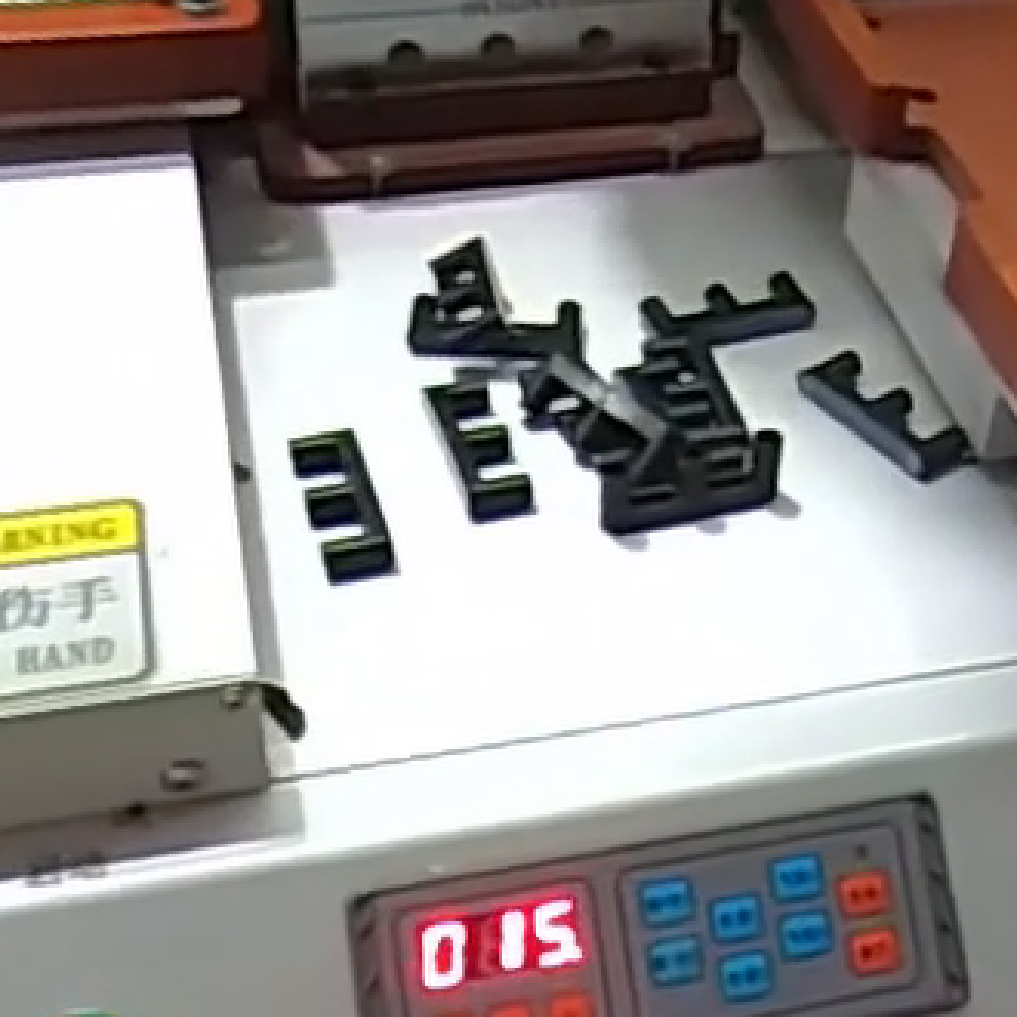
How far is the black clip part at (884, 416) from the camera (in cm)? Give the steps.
Edges: (816, 363), (956, 468)
Real span ≈ 4.2 cm
Apparent span = √((956 − 816)² + (468 − 363)²) = 175 px
Focal length ≈ 1820 px
Distance = focal length × real span ÷ apparent span = 1820 × 4.2 ÷ 175 = 43.7 cm
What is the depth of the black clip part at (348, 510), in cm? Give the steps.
Edges: (318, 433), (365, 580)
Real span ≈ 3.4 cm
Apparent span = √((365 − 318)² + (580 − 433)²) = 154 px
Distance = focal length × real span ÷ apparent span = 1820 × 3.4 ÷ 154 = 40.2 cm
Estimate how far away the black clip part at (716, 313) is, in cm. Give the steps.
Edges: (645, 328), (808, 296)
Real span ≈ 4.3 cm
Apparent span = √((808 − 645)² + (328 − 296)²) = 166 px
Distance = focal length × real span ÷ apparent span = 1820 × 4.3 ÷ 166 = 47.1 cm
